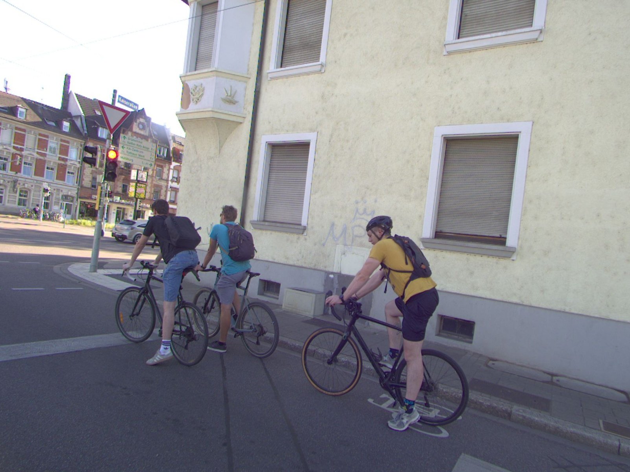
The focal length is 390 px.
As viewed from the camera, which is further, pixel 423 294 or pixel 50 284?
pixel 50 284

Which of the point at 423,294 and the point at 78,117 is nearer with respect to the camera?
the point at 423,294

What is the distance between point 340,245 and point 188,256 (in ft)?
12.4

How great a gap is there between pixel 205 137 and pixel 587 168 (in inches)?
321

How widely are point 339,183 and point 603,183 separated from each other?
14.3 ft

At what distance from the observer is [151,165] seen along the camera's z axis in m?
11.3

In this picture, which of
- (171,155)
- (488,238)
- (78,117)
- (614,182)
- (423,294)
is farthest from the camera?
(171,155)

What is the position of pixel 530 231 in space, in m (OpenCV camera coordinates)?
(3.32, -0.07, 5.89)

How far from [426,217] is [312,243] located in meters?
2.42

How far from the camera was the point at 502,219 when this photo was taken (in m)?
6.23

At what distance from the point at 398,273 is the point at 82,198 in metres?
62.9

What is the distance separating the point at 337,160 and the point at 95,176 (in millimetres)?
59690

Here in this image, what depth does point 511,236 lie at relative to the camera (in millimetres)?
6011

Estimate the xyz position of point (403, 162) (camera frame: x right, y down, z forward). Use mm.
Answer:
(1624, -1293, 7089)

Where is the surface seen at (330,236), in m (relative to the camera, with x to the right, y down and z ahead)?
(0.31, 0.02, 7.85)

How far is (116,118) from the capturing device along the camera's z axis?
1045 centimetres

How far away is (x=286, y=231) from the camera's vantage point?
834cm

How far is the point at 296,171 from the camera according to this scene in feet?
28.4

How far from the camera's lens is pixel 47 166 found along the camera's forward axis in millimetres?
52642

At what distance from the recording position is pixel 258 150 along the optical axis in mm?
9029

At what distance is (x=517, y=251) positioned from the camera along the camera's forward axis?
234 inches

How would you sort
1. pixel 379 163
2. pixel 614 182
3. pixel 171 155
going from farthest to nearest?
pixel 171 155 → pixel 379 163 → pixel 614 182

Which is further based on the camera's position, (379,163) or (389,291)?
(379,163)
